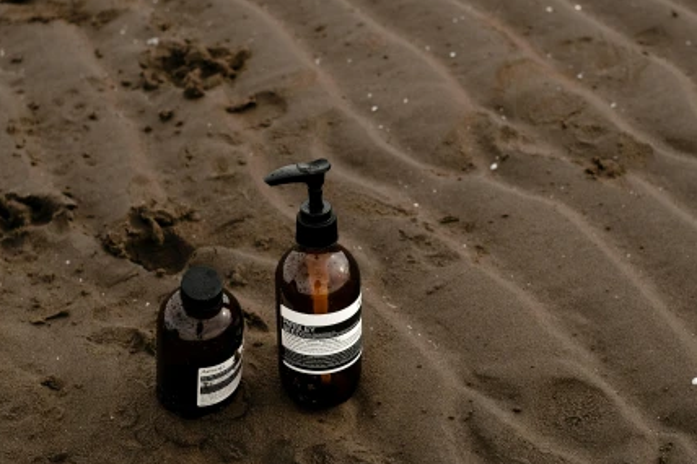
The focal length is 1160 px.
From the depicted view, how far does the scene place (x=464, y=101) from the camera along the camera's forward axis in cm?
342

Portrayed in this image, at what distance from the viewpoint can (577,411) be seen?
105 inches

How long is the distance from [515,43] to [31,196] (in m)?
1.51

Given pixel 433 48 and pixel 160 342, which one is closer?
pixel 160 342

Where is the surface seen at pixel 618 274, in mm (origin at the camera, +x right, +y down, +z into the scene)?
(685, 108, 2927)

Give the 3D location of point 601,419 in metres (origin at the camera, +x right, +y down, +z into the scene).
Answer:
(0.58, 0.43, 2.64)

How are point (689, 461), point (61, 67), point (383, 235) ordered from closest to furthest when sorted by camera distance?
point (689, 461) < point (383, 235) < point (61, 67)

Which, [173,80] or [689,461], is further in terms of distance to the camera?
[173,80]

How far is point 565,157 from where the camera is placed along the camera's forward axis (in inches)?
128

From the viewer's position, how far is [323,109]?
3429mm

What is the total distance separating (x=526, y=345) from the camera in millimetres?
2805

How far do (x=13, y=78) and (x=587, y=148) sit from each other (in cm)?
177

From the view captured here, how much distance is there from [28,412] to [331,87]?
132cm

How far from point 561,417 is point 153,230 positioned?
1.20m

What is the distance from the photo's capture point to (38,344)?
2.92m

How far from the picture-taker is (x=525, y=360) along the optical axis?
2.77 meters

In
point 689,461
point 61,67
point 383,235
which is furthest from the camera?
point 61,67

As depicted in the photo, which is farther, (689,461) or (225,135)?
(225,135)

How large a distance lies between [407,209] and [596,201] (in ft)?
1.68

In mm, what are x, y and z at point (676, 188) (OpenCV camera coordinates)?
(897, -119, 3128)

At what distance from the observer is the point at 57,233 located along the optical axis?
3.18 metres

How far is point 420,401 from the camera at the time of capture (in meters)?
2.72

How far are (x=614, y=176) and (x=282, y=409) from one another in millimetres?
1141
